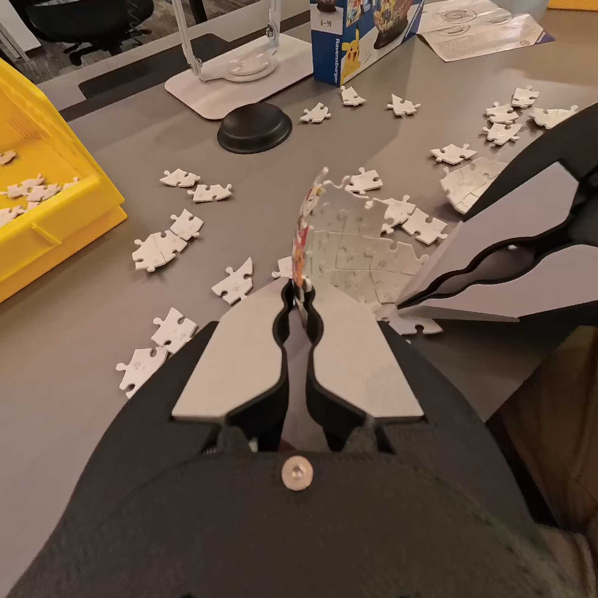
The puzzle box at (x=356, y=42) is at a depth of 12.2 in.
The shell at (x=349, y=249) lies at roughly 6.8 in from the camera.
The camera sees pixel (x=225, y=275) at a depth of 8.2 in.
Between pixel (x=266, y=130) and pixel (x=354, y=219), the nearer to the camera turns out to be pixel (x=354, y=219).
